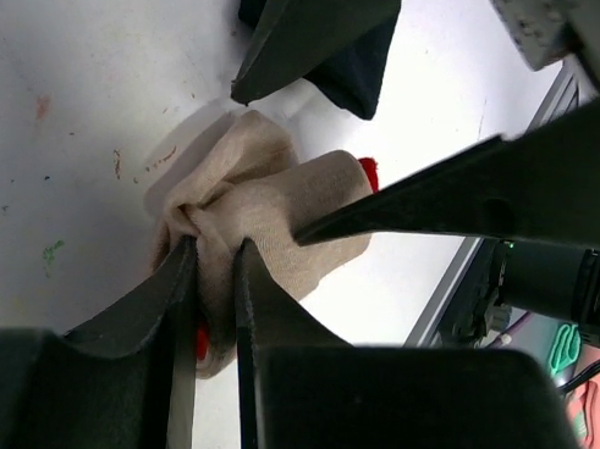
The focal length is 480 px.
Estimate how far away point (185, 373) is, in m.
0.101
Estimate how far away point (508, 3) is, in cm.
11.8
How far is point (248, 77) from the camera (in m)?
0.145
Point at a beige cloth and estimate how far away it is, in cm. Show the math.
Pixel: (247, 190)
Opposite edges: (196, 169), (302, 297)
Span in the image = sqrt((302 - 196)**2 + (297 - 169)**2) = 166 px
True span ~ 5.4 cm
Distance from the camera = focal length * true span / span in the image = 480 * 5.4 / 166 = 15.6 cm
